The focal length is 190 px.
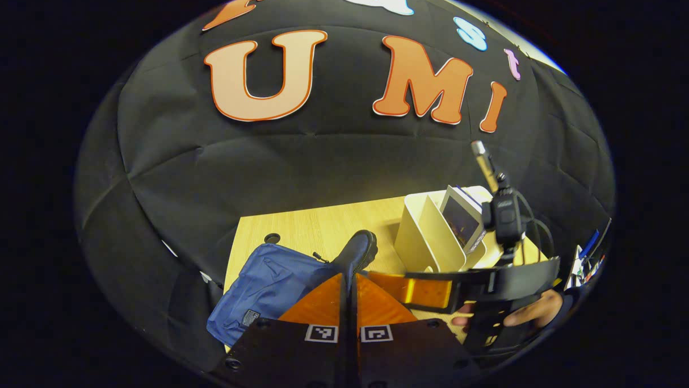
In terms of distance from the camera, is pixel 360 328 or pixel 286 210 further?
pixel 286 210

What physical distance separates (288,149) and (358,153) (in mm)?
224

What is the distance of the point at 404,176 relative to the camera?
2.268ft

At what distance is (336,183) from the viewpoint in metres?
0.648

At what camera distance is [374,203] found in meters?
0.753

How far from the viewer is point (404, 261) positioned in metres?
0.496

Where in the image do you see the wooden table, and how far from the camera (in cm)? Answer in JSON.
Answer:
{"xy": [321, 226], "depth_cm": 64.6}

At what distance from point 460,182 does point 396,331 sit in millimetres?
940

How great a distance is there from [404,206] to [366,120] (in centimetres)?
30.0

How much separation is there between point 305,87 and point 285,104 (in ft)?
0.233

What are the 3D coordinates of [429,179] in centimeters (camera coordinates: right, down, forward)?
(37.3, -7.8, 73.1)

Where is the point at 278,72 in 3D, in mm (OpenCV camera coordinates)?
(-162, -349, 338)

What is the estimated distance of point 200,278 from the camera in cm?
53.1

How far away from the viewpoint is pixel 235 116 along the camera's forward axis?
0.394 meters

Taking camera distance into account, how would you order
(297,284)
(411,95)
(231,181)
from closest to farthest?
(297,284)
(411,95)
(231,181)

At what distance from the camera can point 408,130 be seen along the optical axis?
1.770 ft

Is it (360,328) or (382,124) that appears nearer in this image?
(360,328)

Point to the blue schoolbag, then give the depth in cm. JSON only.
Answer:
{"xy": [270, 283], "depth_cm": 33.1}

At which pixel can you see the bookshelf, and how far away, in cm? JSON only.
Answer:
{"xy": [435, 237], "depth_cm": 47.5}

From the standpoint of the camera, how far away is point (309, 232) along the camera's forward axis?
619 millimetres
